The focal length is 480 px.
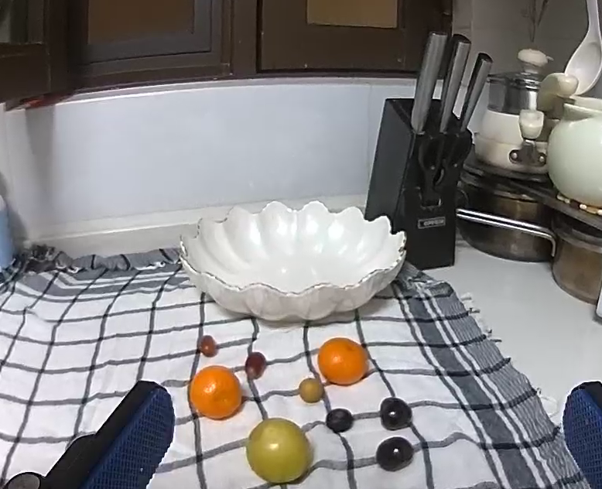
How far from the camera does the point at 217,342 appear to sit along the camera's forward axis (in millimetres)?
495

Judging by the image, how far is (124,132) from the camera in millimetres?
665

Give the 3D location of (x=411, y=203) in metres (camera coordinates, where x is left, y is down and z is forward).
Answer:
(-0.145, -0.055, 0.618)

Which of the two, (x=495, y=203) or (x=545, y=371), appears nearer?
(x=545, y=371)

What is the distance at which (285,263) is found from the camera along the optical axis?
0.67m

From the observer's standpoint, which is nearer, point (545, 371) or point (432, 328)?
point (545, 371)

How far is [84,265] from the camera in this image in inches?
25.99

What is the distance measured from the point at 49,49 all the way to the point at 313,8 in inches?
16.88

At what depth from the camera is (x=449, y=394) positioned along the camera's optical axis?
0.40 m

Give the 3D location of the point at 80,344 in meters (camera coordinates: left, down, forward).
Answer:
(0.251, 0.110, 0.488)

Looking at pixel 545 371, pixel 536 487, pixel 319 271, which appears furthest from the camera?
pixel 319 271

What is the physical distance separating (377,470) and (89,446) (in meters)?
0.29

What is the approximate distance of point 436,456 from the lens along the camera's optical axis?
331 millimetres

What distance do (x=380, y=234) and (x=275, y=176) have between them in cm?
20.9

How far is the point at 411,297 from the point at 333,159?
288 mm

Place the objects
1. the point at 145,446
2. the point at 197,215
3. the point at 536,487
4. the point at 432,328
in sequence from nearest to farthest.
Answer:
the point at 145,446, the point at 536,487, the point at 432,328, the point at 197,215

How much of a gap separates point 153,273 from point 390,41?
21.52 inches

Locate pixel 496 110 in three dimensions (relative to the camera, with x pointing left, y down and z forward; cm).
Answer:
(-28.9, -20.4, 65.4)

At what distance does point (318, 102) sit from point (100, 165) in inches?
13.74

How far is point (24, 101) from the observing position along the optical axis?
2.081ft

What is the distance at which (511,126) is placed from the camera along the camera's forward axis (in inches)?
24.56

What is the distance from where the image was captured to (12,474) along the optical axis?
30.5 centimetres
